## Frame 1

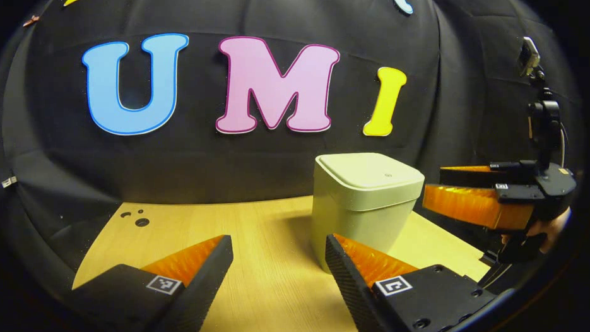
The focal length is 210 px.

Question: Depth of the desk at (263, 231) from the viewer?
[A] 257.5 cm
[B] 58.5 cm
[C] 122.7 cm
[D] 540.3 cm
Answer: [B]

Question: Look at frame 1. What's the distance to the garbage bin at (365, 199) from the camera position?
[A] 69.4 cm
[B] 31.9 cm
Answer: [B]

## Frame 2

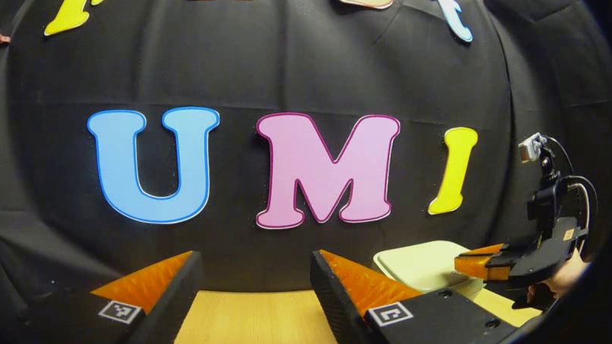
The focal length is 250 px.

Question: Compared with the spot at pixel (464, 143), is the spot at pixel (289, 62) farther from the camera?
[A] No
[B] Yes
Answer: [A]

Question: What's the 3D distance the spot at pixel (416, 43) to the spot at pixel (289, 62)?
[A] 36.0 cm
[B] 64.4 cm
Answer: [A]

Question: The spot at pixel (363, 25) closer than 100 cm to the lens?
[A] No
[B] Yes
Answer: [B]

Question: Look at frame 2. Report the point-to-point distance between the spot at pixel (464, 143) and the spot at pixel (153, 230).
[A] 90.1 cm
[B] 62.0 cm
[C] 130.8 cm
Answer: [A]

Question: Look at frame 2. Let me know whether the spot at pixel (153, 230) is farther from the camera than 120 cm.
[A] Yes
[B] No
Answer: [B]

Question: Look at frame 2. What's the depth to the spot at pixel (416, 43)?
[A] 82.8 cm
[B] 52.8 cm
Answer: [B]

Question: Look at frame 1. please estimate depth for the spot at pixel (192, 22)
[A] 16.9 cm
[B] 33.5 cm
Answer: [B]

